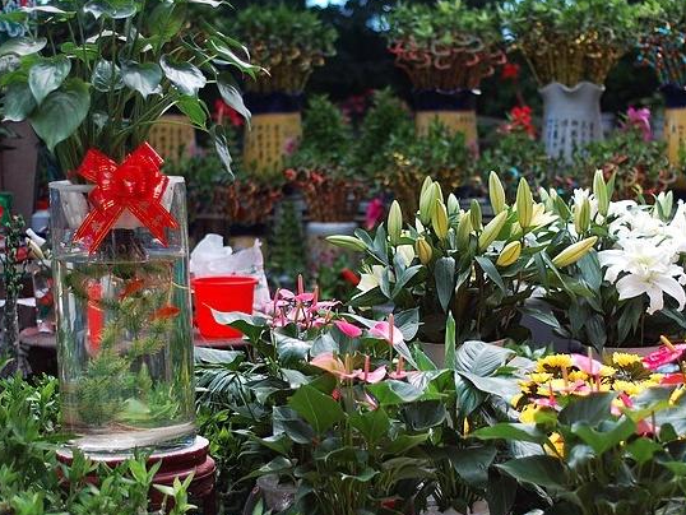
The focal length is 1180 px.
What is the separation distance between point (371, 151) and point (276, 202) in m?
0.55

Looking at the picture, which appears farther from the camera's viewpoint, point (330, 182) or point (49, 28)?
point (330, 182)

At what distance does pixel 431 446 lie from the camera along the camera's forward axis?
1694 millimetres

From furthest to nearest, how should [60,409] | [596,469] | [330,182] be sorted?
[330,182], [60,409], [596,469]

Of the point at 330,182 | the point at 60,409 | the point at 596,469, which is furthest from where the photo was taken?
the point at 330,182

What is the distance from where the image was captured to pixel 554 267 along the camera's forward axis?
238cm

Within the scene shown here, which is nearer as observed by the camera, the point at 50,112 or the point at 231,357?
the point at 50,112

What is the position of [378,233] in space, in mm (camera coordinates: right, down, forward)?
(75, -50, 2531)

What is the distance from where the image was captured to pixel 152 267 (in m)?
1.82

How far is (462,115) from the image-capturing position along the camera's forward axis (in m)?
5.15

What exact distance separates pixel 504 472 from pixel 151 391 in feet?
1.81

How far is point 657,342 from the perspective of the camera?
256 cm

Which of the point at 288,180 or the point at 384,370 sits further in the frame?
the point at 288,180

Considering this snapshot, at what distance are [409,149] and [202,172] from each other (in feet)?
3.05

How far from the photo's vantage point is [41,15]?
196cm

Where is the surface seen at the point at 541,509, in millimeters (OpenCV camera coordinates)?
(290, 369, 1731)

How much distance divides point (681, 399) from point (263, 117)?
3974mm

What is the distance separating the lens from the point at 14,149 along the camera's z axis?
13.4 ft

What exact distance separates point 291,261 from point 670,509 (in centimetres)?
393

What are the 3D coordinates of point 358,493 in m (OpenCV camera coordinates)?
(0.02, 0.34, 1.71)

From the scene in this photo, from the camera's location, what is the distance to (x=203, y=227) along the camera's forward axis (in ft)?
17.5

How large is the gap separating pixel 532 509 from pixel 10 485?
0.76 meters

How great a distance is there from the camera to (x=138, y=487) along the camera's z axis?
5.36 feet
